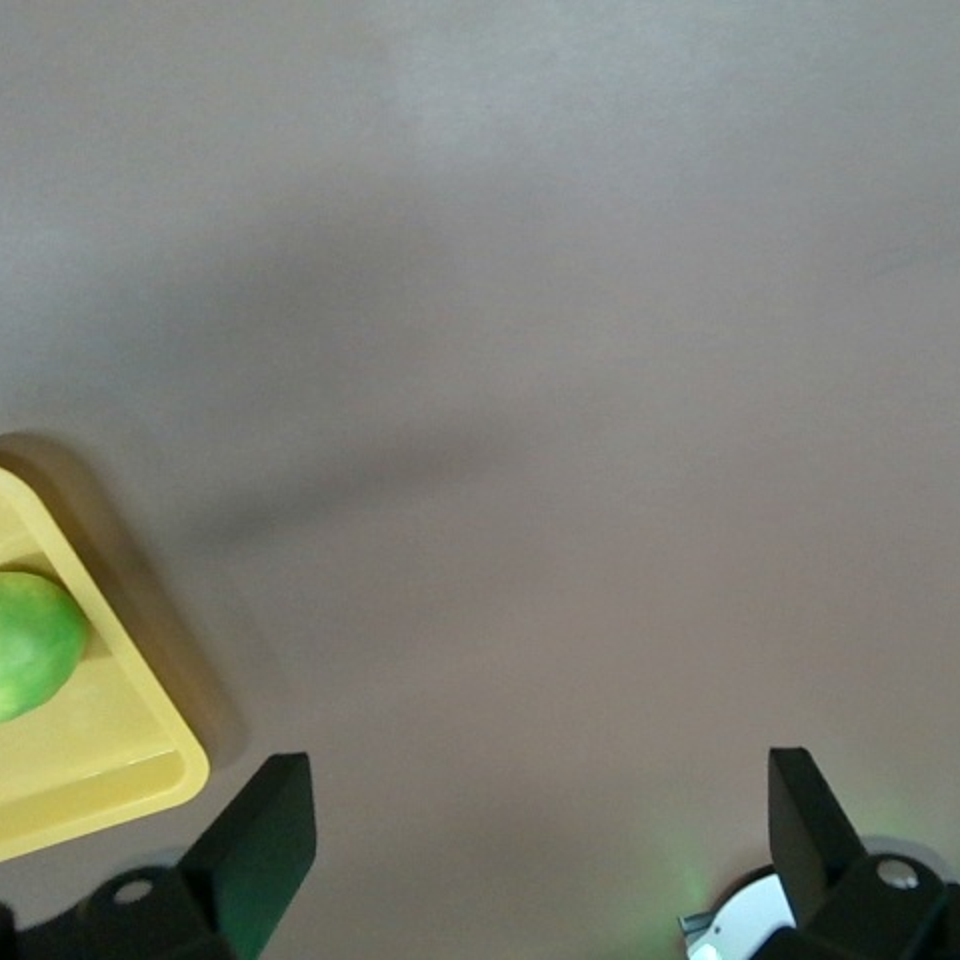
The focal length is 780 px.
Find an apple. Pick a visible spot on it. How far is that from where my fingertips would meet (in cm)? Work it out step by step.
Where the fingertips would meet: pixel (541, 765), depth ~ 16.4 cm
Apple: pixel (13, 645), depth ~ 41.5 cm
Ahead = object depth - fingertip depth = 41.5 - 16.4 = 25.1 cm
Right of the fingertips ~ -30.3 cm
Down from the fingertips ~ 2.8 cm
Total distance = sqrt(ahead**2 + right**2 + down**2) = sqrt(25.1**2 + (-30.3)**2 + 2.8**2) = 39.4 cm
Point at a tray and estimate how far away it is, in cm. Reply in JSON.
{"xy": [141, 771], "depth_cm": 52.4}
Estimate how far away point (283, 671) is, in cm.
51.9
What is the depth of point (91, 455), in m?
0.440
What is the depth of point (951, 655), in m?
0.607
